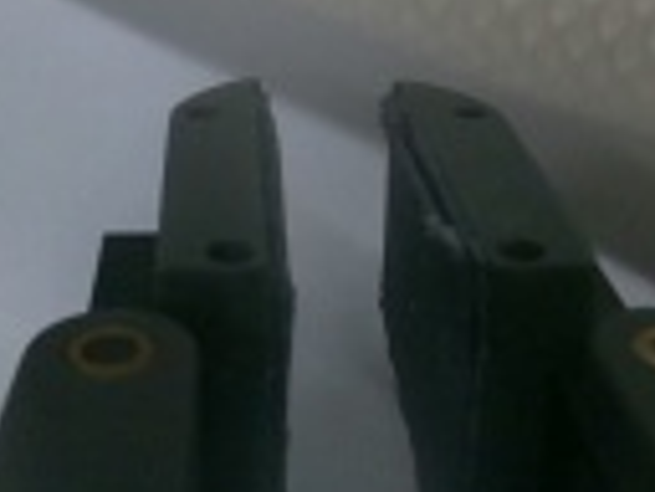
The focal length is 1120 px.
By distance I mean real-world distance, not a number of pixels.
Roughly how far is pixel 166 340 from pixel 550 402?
2.6 centimetres

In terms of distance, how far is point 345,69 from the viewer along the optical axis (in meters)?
0.132

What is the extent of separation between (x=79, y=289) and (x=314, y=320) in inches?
1.31

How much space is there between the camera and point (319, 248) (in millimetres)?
120

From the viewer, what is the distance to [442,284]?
3.26 inches

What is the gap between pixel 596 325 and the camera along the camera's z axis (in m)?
0.075

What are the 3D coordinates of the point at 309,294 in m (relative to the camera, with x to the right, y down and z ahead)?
(-0.002, 0.005, 0.117)

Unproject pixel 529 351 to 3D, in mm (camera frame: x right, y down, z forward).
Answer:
(13, 7, 76)

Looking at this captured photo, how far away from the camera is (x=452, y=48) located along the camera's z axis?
0.102 m

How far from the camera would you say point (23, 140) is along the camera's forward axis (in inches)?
5.52

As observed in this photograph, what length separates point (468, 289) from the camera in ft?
0.253

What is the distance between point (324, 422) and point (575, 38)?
54 mm

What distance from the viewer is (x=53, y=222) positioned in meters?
0.136

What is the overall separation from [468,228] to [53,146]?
0.251 feet

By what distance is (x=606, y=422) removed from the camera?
69 mm

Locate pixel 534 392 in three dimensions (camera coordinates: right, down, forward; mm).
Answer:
(13, 9, 77)
